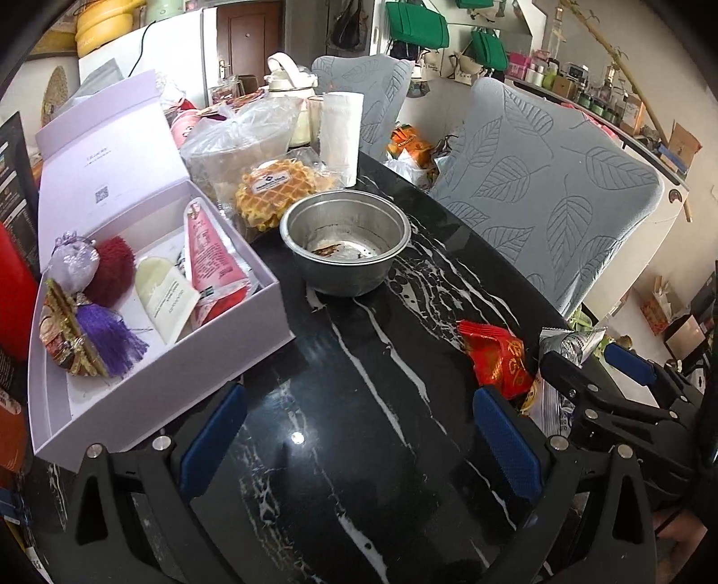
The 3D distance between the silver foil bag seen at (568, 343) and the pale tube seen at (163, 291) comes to 31 cm.
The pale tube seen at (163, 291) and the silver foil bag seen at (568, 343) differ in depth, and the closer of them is the silver foil bag.
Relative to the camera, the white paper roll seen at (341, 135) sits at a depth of 29 cm.
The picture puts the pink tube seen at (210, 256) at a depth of 20 cm.
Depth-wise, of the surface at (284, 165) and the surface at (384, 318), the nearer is the surface at (384, 318).
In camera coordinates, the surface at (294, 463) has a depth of 14 cm.
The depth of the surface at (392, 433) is 16 cm.
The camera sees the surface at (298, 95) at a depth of 37 cm.
